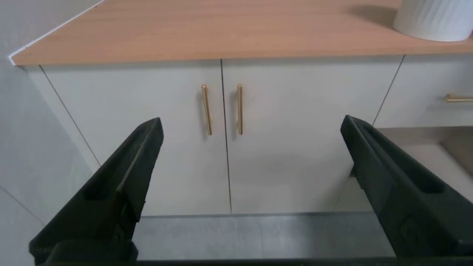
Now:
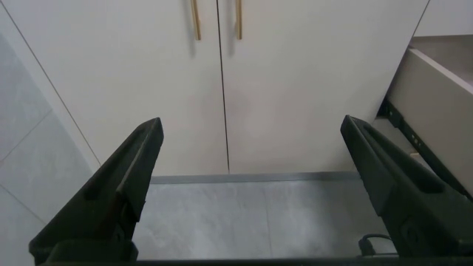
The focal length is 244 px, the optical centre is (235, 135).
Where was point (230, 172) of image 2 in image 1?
[232, 212]
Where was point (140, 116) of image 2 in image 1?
[160, 176]
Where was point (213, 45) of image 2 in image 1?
[220, 134]
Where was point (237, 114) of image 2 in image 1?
[238, 175]
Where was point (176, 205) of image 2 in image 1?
[186, 237]
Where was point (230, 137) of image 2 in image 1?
[233, 189]
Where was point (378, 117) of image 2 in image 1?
[352, 178]
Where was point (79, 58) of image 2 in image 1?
[118, 142]
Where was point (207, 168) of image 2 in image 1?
[213, 209]
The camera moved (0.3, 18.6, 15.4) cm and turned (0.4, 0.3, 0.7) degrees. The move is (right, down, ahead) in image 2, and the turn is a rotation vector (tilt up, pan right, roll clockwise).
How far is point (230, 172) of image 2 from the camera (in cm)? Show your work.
Same point in image 1: (232, 212)
Lens distortion: small
Without the rotation = (232, 212) rotated by (-0.4, -0.3, -0.7) degrees = (232, 214)
Shift in y = 214 - 172 = 42 px
Pixels from centre = 214 - 135 = 79 px
Depth = (focal length * move down - pixels from centre * move ahead) / shift = (244 * 18.6 - 79 * 15.4) / 42 = (4538.4 - 1216.6) / 42 = 3321.8 / 42 = 79.1 cm
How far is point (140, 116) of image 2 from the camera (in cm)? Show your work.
Same point in image 1: (160, 176)
Lens distortion: small
Without the rotation = (160, 176) rotated by (-0.4, -0.3, -0.7) degrees = (159, 179)
Shift in y = 179 - 116 = 63 px
Pixels from centre = 179 - 135 = 44 px
Depth = (focal length * move down - pixels from centre * move ahead) / shift = (244 * 18.6 - 44 * 15.4) / 63 = (4538.4 - 677.6) / 63 = 3860.8 / 63 = 61.3 cm
